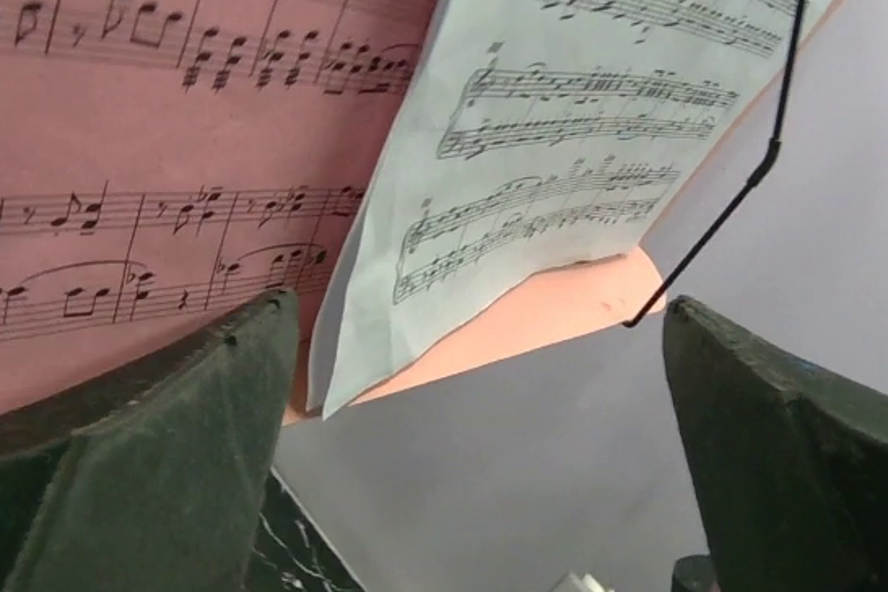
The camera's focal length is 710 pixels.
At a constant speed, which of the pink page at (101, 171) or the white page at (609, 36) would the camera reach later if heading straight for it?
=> the white page
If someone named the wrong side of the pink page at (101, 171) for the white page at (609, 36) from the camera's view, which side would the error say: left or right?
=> left
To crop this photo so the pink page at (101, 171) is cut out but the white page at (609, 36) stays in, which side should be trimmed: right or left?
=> left
